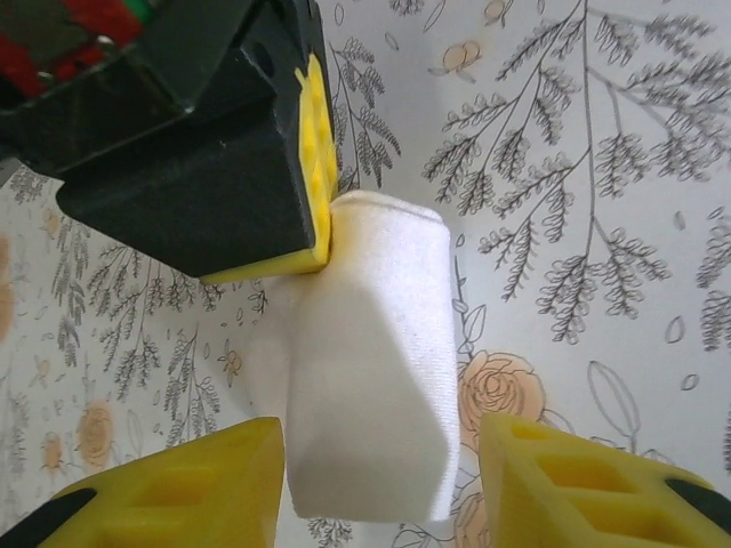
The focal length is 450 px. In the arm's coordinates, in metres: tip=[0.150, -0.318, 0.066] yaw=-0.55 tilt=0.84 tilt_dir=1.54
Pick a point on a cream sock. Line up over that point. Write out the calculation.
Cream sock: pixel (377, 376)
Going straight down, the gripper lands at: (417, 429)
Offset right in the image ≈ -0.007 m
Offset up in the image ≈ 0.013 m
Image right, in the arm's axes = (cos(yaw), sin(yaw)) = (cos(-0.55), sin(-0.55)) = (0.853, -0.523)
Image up, in the arm's axes = (-sin(yaw), cos(yaw)) = (0.523, 0.853)
Move = offset right × image right + offset up × image up = -0.007 × (0.853, -0.523) + 0.013 × (0.523, 0.853) = (0.001, 0.015) m
Target = tip + move = (0.150, -0.318) + (0.001, 0.015) = (0.151, -0.303) m
Length of the move = √(0.001² + 0.015²) = 0.015 m
Lined up before the move (within 0.02 m)? 0.015 < 0.02, so yes
